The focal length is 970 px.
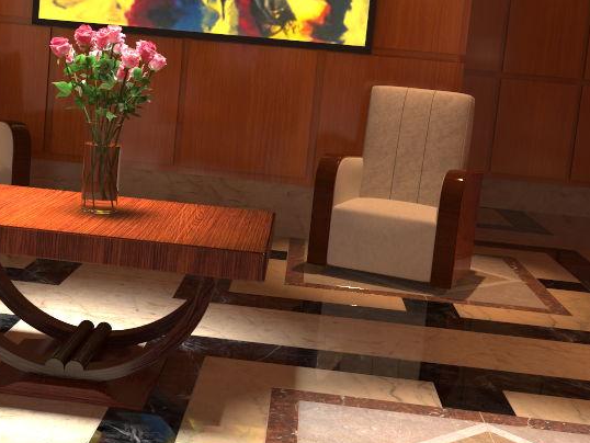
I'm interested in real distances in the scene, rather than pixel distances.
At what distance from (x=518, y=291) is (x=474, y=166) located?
9.81 ft

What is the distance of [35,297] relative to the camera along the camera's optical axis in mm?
3970

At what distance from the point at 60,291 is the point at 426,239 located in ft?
5.81

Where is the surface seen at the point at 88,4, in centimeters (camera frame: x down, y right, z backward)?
(-127, -121, -556)

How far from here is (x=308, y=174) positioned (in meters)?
5.79

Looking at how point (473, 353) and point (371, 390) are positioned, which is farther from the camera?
point (473, 353)

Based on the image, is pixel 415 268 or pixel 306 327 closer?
pixel 306 327

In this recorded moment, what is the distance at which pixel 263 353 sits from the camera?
11.7ft

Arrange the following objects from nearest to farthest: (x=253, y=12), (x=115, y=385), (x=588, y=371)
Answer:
(x=115, y=385) < (x=588, y=371) < (x=253, y=12)

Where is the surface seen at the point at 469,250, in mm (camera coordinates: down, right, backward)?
(147, 898, -5131)

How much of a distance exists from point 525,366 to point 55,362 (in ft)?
5.95

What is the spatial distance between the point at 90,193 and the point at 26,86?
2.93 meters

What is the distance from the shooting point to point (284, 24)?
5.56 m

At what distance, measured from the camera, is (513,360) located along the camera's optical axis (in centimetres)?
386

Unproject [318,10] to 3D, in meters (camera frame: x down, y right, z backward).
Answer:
(-1.21, 0.13, -5.55)

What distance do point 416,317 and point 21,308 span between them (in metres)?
1.80

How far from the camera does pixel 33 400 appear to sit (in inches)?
113

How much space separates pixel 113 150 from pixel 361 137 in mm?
2876

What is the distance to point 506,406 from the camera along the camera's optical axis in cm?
332

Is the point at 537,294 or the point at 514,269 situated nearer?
the point at 537,294

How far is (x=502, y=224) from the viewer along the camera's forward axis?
7.23 metres

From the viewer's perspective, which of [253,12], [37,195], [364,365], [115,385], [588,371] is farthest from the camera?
[253,12]

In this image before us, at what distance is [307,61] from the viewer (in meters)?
5.66
